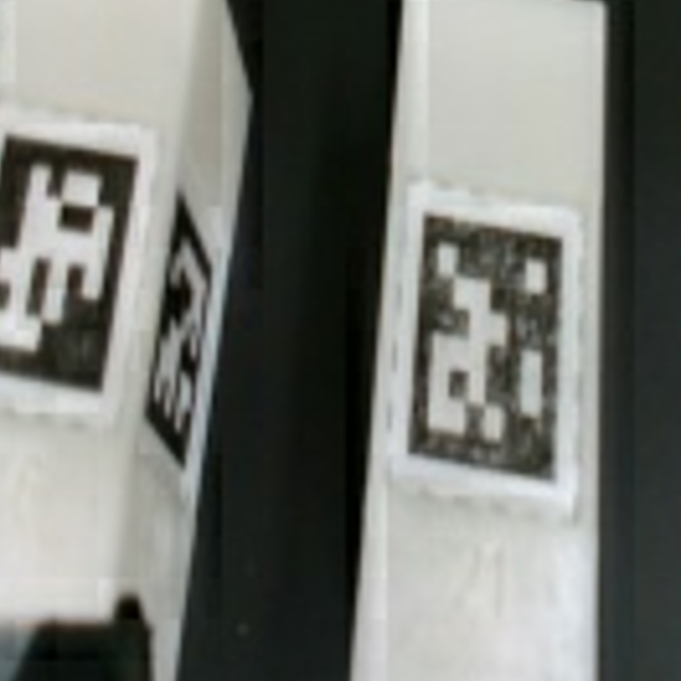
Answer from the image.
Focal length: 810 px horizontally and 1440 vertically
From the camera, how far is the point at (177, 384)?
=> Somewhere near 0.127m.
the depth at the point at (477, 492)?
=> 0.106m or so.
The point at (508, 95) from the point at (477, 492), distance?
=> Straight line: 0.033m.
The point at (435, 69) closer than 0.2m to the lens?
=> Yep
